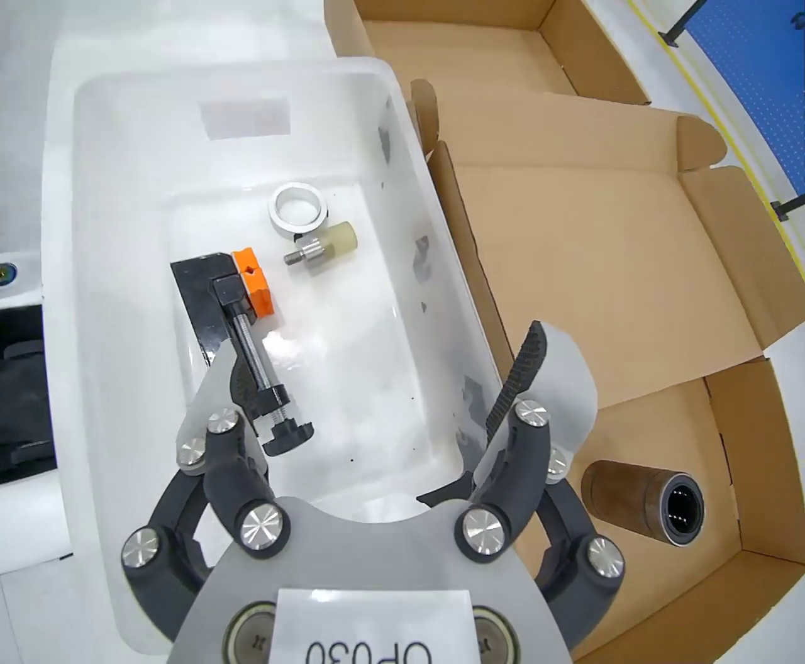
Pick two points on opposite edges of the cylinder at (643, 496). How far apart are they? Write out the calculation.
Physical span ~ 4.8 cm
Edge pixels: (632, 531), (654, 467)
Span in the image = sqrt((654 - 632)**2 + (531 - 467)**2) = 68 px
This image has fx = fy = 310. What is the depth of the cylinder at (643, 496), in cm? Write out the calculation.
Depth = focal length * physical span / span in the image = 310 * 4.8 / 68 = 21.9 cm
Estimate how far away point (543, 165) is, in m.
0.256
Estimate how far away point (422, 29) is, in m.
0.343
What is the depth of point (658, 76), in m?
0.495
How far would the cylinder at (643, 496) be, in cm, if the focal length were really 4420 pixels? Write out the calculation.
Depth = focal length * physical span / span in the image = 4420 * 4.8 / 68 = 312.0 cm
